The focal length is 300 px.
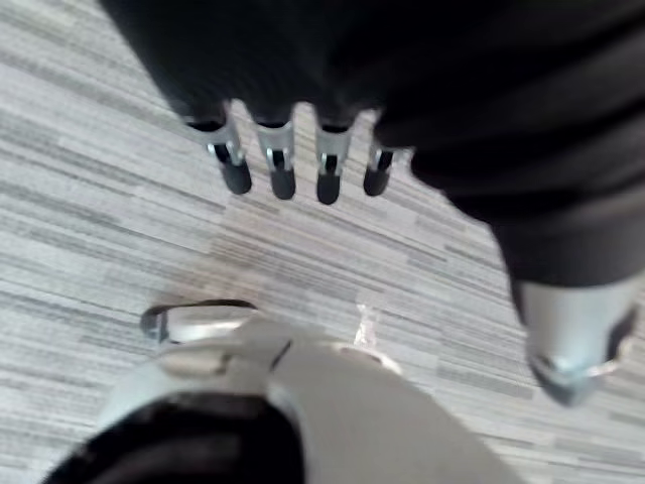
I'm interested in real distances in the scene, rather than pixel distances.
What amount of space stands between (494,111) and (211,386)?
171mm

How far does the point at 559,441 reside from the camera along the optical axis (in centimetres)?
79.8

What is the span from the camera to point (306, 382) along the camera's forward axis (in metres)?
0.152

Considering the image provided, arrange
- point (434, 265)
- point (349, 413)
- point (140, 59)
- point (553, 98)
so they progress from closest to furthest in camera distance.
point (553, 98) → point (140, 59) → point (349, 413) → point (434, 265)

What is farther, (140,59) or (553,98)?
(140,59)

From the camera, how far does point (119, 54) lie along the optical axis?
52.1cm

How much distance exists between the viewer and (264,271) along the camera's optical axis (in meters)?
0.575

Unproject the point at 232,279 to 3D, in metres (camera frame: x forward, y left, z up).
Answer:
(0.553, 0.178, -0.051)

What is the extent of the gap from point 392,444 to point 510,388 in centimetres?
81.7

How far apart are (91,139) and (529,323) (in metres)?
0.639

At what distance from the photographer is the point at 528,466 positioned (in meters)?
0.754

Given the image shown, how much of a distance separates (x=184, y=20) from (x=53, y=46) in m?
0.652

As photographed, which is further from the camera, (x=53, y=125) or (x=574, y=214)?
(x=53, y=125)

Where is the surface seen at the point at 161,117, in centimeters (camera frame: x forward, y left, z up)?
(53.6, 29.7, 23.7)

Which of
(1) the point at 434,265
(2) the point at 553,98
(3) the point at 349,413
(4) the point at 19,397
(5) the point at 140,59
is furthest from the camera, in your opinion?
(1) the point at 434,265

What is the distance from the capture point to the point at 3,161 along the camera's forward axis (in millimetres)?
454

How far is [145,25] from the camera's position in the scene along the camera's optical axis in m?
0.074

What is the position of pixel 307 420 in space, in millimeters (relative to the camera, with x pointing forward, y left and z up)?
(124, 9, -69)

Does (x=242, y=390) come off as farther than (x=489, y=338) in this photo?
No

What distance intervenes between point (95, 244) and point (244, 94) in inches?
20.54

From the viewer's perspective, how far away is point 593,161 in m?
0.068

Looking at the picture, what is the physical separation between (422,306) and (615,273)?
2.046ft

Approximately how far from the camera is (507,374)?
75.6 cm
